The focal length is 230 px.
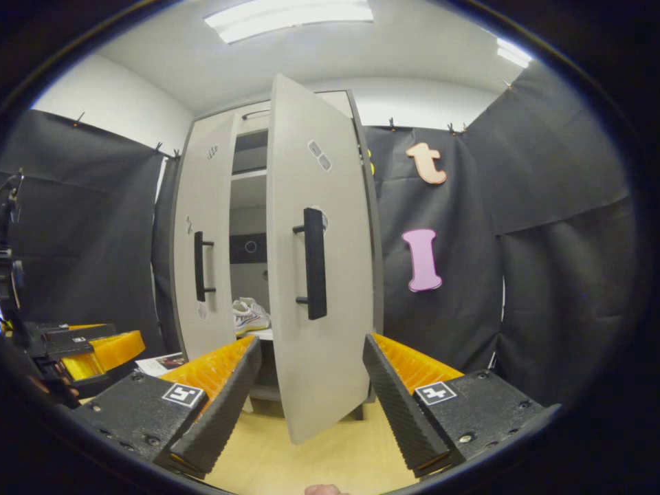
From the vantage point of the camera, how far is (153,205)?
37.31 inches

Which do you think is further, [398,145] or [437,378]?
[398,145]

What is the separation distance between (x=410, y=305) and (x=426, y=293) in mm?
105

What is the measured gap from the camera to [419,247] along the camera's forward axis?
103.4 centimetres

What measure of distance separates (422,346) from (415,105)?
5.600 feet

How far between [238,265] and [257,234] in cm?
15.7

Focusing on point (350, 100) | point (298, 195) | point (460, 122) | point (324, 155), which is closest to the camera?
point (298, 195)

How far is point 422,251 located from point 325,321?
33.32 inches

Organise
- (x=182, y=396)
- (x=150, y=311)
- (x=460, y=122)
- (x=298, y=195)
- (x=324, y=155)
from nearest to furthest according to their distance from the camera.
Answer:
(x=182, y=396), (x=298, y=195), (x=324, y=155), (x=150, y=311), (x=460, y=122)

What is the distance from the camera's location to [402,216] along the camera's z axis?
1.075 m

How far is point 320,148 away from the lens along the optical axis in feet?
1.191

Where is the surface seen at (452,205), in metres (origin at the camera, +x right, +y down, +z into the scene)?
(0.656, -0.250, 1.024)

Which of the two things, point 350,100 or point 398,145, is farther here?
point 398,145

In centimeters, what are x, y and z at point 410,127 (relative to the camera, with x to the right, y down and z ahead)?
(52.2, -83.7, 111.2)

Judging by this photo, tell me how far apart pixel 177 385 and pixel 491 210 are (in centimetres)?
133.2

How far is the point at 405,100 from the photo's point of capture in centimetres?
118.3

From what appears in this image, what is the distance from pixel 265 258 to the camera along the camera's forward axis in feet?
2.550

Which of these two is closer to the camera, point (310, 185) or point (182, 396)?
point (182, 396)

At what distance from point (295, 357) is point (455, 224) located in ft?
3.492

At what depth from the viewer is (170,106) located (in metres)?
1.189

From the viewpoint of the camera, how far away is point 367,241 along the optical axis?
0.473m

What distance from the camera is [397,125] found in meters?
1.147

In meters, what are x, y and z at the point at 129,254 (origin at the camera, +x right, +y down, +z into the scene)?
(-1.042, 0.031, 0.798)
